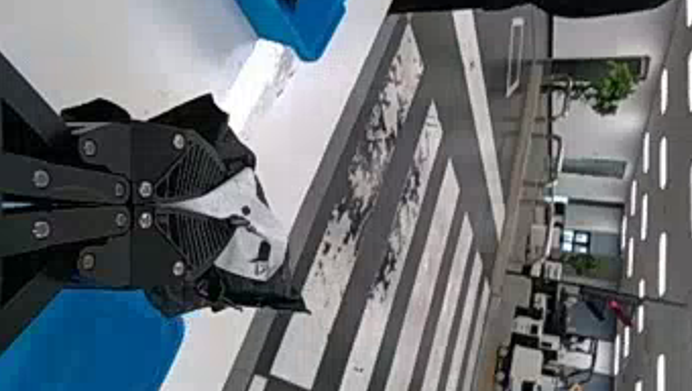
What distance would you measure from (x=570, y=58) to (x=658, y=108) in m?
1.99

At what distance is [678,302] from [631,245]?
273.1 centimetres

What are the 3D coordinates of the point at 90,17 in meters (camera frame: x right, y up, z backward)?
(-0.210, 0.147, -0.376)

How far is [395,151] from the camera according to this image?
2.90 meters

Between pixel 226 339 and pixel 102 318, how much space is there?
184mm

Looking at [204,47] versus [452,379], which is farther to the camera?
[452,379]

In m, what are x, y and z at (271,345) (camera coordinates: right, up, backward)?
(-0.317, -0.646, -1.914)

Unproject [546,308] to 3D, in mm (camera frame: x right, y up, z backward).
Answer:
(4194, -2364, -8952)

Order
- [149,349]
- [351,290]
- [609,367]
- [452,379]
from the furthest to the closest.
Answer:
[609,367] → [452,379] → [351,290] → [149,349]

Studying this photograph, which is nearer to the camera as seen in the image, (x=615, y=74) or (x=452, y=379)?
(x=452, y=379)

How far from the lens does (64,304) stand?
368mm

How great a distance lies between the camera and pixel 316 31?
0.55 metres

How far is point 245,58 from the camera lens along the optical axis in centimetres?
53.4

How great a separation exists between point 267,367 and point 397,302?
1459 millimetres

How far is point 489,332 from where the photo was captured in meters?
6.71

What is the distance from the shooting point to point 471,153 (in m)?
4.68

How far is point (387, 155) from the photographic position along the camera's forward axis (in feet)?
9.19

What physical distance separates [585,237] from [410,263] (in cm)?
776.6

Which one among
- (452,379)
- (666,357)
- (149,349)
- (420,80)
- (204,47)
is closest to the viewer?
(149,349)

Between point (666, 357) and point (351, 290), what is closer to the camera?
point (351, 290)

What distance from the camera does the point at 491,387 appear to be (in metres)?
7.02

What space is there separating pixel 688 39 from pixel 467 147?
17.775ft

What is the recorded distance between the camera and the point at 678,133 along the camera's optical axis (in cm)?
714.4
